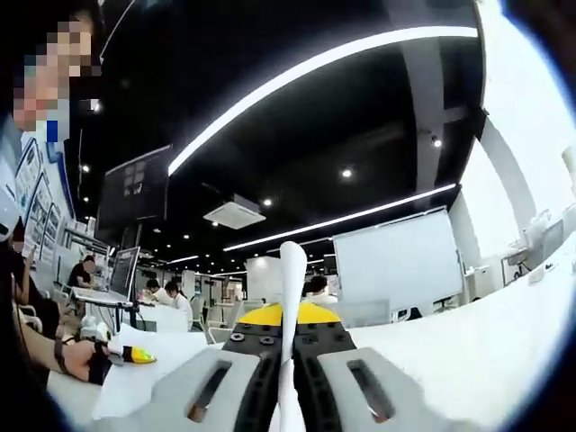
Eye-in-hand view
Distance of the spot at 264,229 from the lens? 4.93 m.
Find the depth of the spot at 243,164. 2.89 m.
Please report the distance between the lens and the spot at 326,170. 3.14 m.
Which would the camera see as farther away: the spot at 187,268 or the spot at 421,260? The spot at 187,268.
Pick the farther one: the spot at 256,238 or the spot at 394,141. The spot at 256,238.
